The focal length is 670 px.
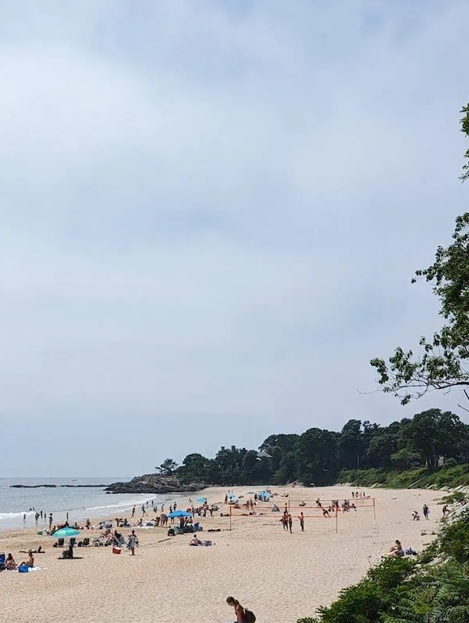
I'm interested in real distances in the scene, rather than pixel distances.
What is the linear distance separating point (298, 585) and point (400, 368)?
311 inches

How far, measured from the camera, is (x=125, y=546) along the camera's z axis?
141ft

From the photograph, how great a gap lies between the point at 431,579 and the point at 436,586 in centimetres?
35

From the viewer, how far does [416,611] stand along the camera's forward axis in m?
4.34

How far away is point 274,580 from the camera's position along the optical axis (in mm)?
22976

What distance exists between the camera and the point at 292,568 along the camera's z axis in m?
26.3

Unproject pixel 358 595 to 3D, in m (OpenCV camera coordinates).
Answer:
(1.68, 3.83, 8.73)

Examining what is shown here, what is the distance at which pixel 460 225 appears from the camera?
1750 cm

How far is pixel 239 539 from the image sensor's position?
4446 centimetres

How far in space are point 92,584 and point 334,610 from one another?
19.4 m

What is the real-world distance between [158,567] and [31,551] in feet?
35.1

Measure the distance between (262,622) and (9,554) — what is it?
26.0 m

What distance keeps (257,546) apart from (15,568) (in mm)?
14374

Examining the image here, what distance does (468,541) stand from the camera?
1326 cm

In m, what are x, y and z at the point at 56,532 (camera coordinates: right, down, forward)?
(-13.07, 16.22, 46.16)

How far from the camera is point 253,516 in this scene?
65283 mm

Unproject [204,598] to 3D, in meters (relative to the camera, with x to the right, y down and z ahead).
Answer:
(-0.91, 9.07, 19.98)

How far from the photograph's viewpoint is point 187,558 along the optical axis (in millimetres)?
33222
